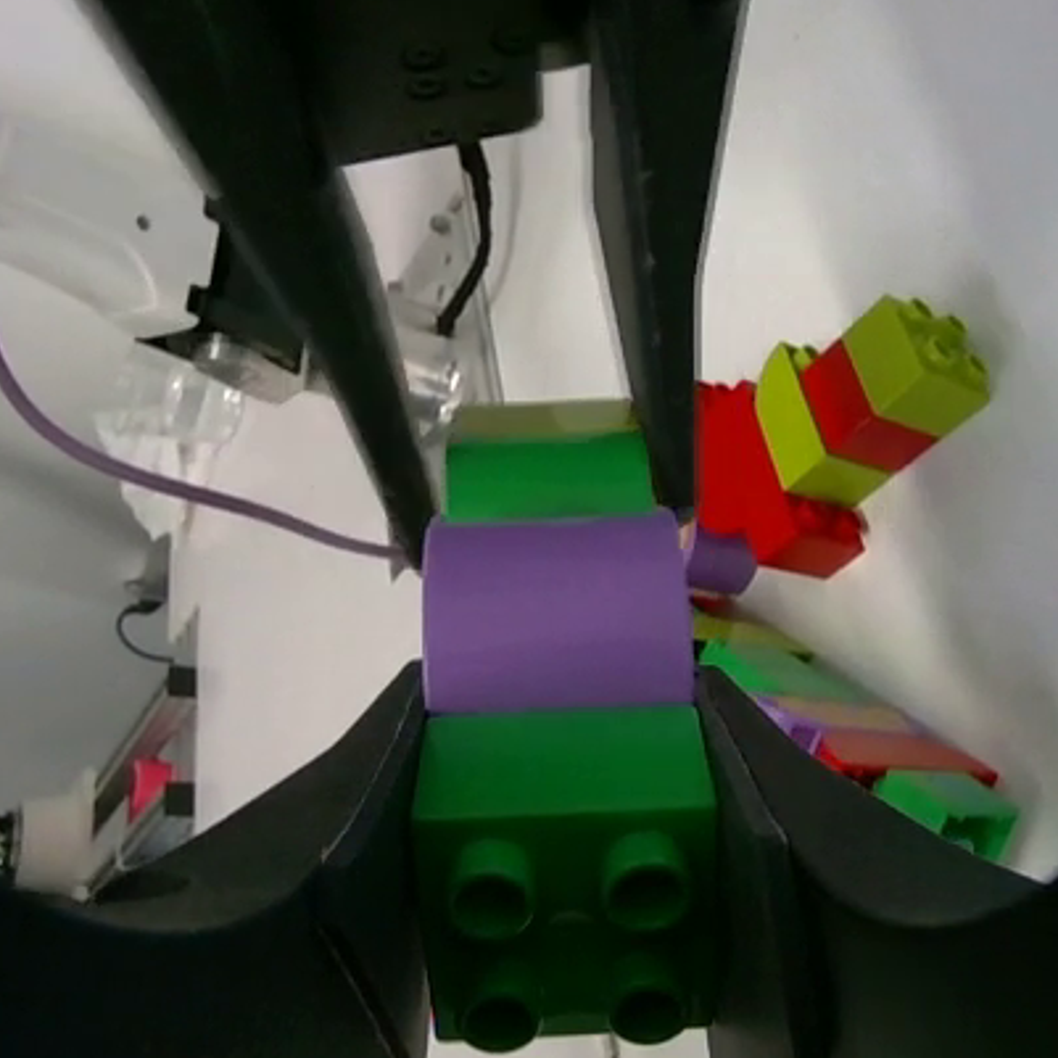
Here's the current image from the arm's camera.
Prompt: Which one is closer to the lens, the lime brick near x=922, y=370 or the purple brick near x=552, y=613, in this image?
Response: the purple brick

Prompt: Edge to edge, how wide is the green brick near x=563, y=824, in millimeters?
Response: 30 millimeters

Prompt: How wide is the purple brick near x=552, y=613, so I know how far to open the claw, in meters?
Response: 0.031 meters

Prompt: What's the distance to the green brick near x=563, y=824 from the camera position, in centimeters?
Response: 10.3 centimeters

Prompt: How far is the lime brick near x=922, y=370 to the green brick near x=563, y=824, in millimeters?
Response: 219 millimeters

